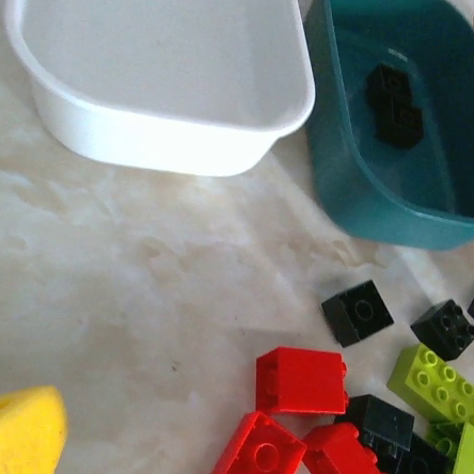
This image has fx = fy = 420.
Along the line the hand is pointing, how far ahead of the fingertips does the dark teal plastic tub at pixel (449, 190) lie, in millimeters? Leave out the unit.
286

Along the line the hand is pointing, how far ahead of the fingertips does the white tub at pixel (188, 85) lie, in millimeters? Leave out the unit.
253

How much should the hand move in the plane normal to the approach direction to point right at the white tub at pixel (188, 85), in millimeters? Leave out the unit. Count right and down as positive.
(-61, -51)

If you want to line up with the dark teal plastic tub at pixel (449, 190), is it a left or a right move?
right

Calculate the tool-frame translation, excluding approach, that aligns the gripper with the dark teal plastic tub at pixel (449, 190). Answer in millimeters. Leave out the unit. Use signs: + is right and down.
(154, 36)

